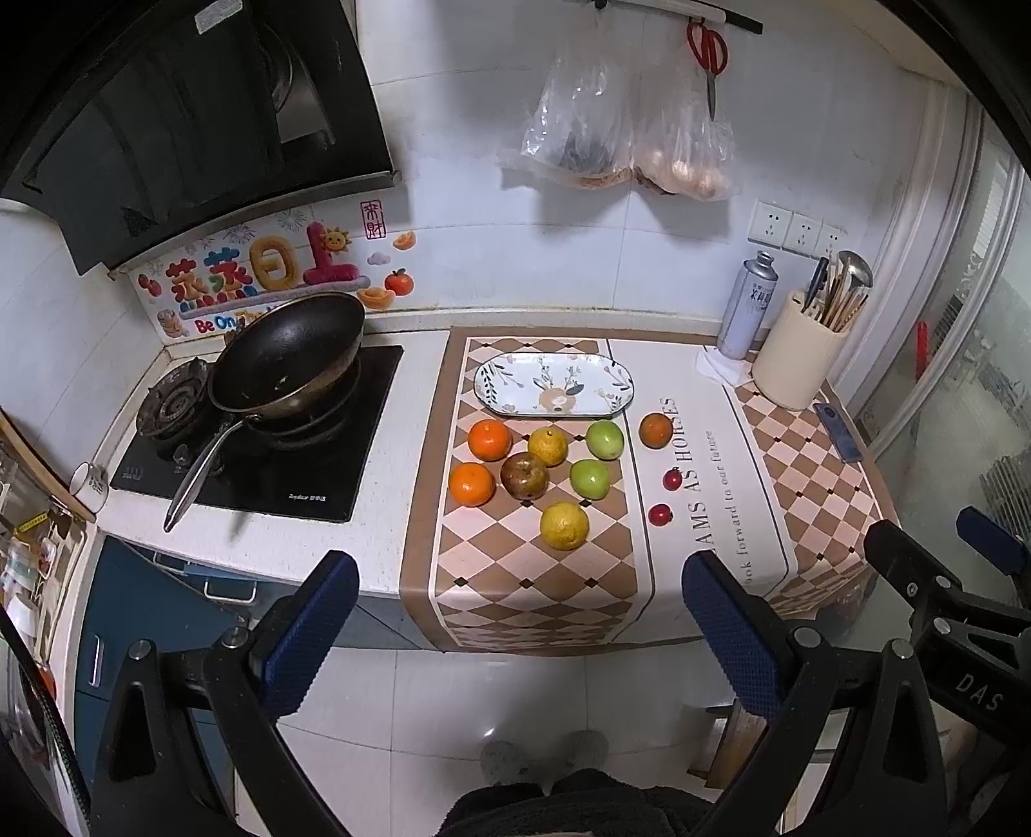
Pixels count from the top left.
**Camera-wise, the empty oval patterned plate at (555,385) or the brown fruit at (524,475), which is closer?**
the brown fruit

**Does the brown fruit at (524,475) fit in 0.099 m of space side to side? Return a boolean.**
true

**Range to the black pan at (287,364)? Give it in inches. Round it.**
26 in

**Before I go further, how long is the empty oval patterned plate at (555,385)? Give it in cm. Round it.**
28 cm

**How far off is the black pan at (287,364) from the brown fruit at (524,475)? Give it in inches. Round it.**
20 in

